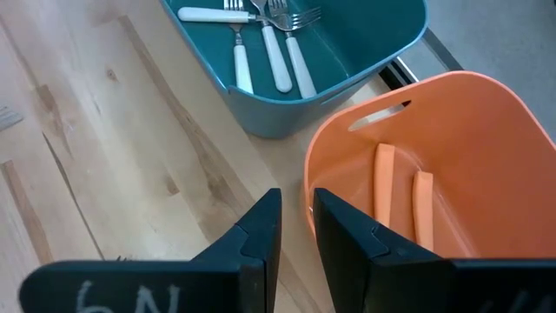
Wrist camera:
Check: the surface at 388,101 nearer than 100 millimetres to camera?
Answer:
no
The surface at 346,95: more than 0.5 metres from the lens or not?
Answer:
no
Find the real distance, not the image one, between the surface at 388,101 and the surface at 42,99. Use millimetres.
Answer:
About 338 millimetres, straight-line.
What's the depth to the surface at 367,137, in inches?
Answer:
Somewhere near 10.8 inches.
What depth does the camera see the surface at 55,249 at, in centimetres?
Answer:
25.2 centimetres or so.
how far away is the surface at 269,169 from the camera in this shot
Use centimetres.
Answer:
29.9 centimetres.
